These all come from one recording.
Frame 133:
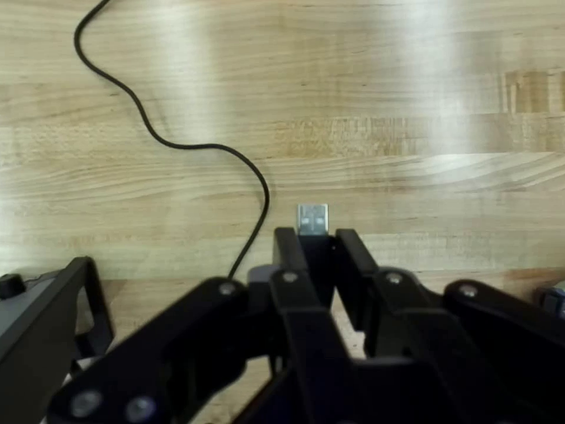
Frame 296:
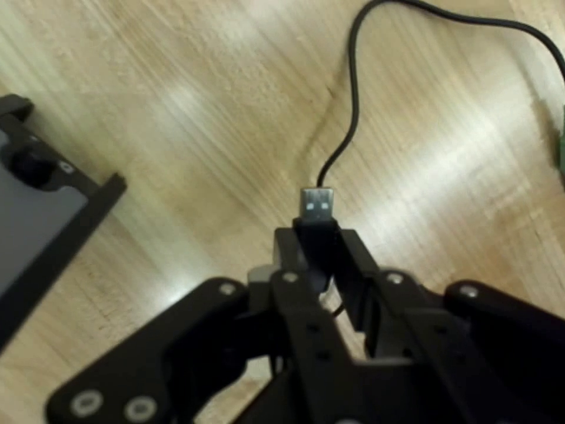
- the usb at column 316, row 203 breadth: 1.2 centimetres.
